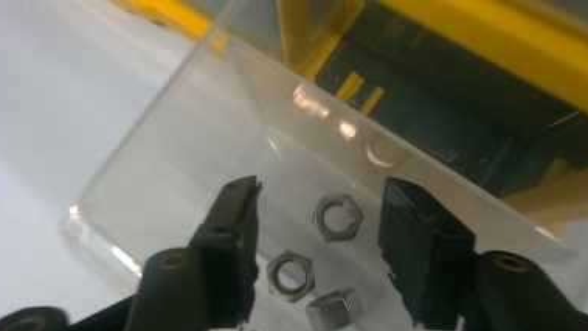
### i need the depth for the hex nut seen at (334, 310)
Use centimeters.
13.6

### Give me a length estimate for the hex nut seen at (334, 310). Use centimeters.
2.2

